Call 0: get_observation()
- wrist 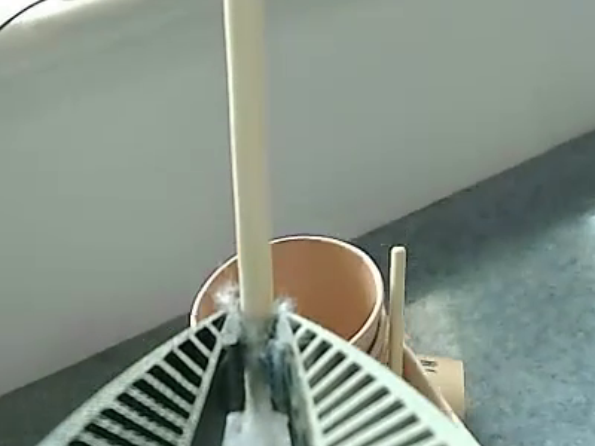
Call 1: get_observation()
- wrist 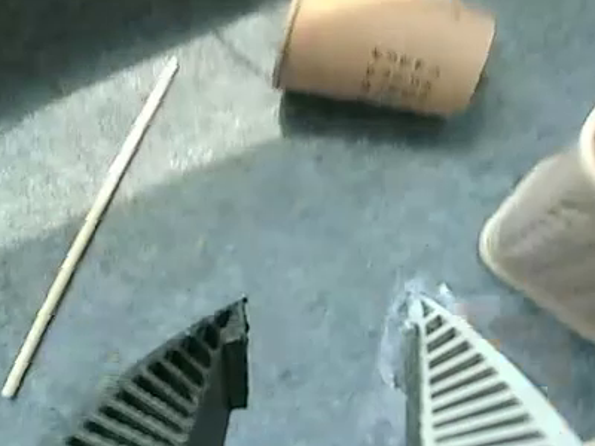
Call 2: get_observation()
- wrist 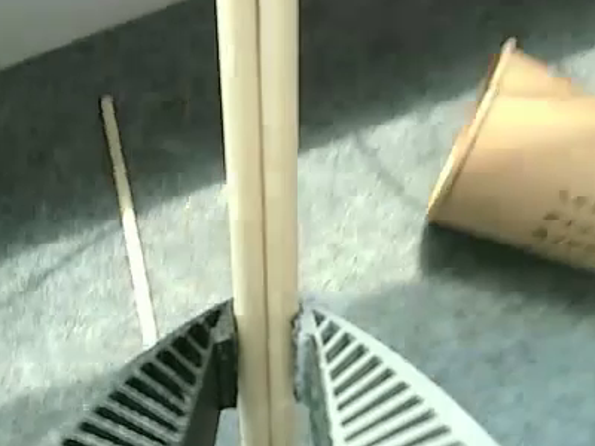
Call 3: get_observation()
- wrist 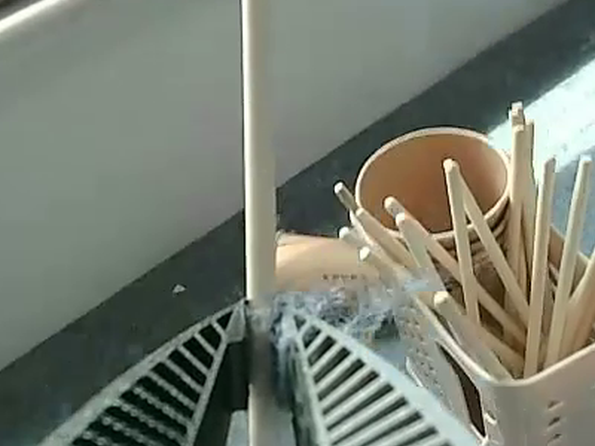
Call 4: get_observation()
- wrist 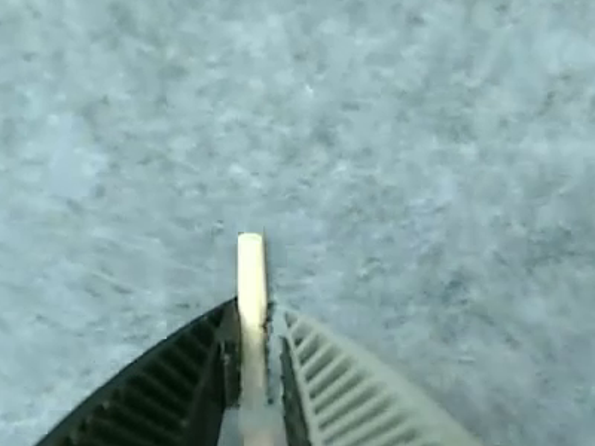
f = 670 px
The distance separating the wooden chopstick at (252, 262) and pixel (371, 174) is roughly 2.6 cm.
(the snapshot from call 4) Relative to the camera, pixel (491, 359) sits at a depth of 12.5 cm.
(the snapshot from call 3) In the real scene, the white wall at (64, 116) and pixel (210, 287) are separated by 17.9 cm, point to point.
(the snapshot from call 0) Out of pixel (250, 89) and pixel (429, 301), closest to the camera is pixel (250, 89).
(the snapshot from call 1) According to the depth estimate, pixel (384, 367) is 31.1 cm from the camera.
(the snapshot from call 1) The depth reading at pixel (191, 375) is 11.6 cm.
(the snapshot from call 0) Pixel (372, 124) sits 54.8 cm from the camera.
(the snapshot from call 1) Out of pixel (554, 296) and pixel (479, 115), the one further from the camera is pixel (479, 115).
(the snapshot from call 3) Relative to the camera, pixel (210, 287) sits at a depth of 56.2 cm.
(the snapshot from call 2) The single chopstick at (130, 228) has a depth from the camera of 32.2 cm.
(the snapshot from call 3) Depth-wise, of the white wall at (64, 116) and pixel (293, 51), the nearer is the white wall at (64, 116).
